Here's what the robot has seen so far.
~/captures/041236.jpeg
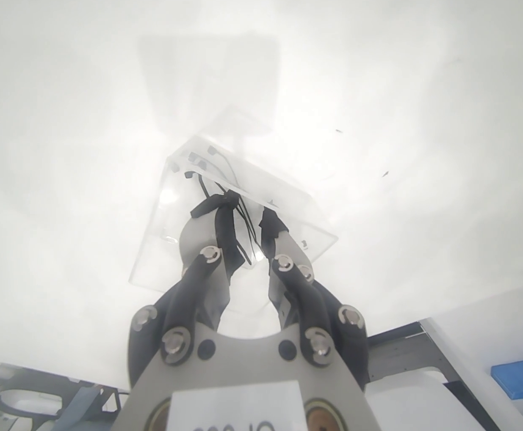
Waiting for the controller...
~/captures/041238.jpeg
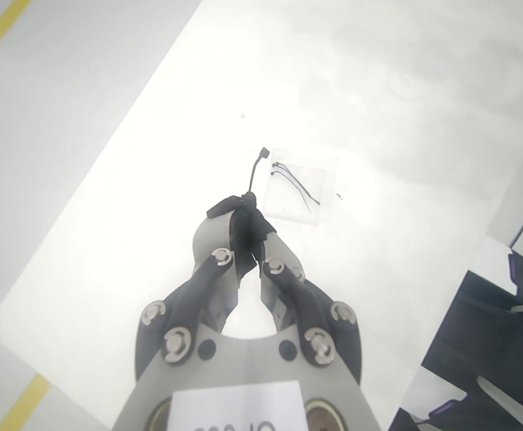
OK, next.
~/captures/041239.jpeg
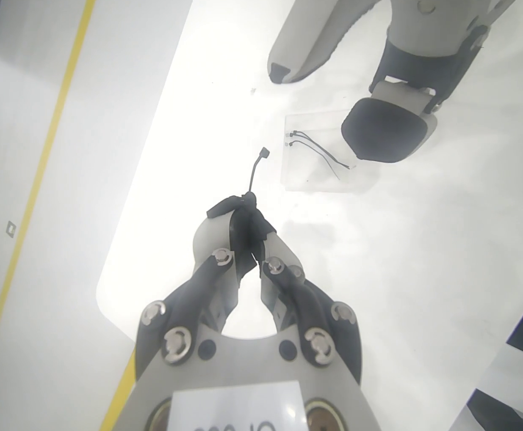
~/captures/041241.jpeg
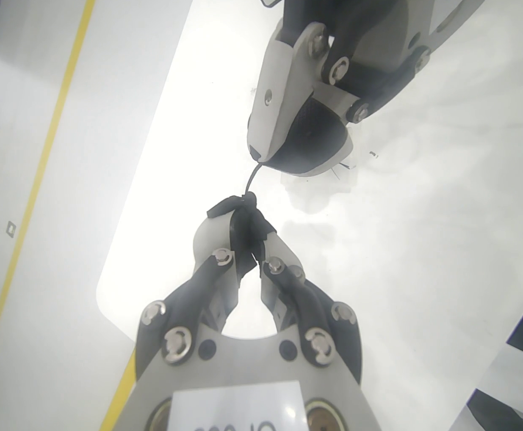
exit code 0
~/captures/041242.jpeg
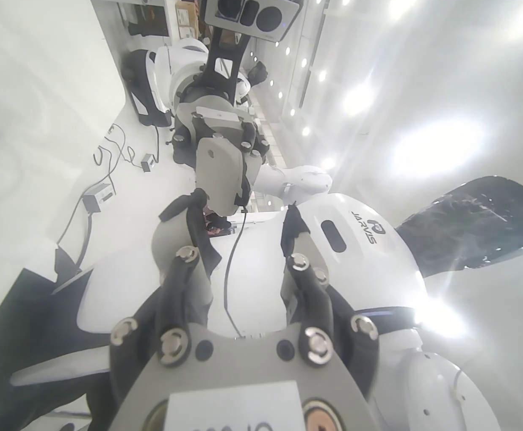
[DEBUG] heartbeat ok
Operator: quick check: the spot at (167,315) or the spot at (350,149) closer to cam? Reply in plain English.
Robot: The closer one is the spot at (167,315).
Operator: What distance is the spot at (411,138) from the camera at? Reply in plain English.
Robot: Approximately 3556 mm.
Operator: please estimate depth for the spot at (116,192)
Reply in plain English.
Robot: About 1606 mm from the camera.
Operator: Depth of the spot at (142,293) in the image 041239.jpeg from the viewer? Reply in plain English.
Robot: Somewhere near 372 mm.
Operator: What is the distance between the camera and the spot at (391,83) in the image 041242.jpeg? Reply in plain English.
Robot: It's 3691 mm away.
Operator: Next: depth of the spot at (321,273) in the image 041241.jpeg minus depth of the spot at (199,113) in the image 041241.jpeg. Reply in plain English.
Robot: -59 mm.
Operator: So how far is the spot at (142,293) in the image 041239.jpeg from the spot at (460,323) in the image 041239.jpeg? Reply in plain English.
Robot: Roughly 501 mm in a straight line.
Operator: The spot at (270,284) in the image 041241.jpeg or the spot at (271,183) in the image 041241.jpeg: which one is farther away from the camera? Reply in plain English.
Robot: The spot at (271,183) in the image 041241.jpeg.
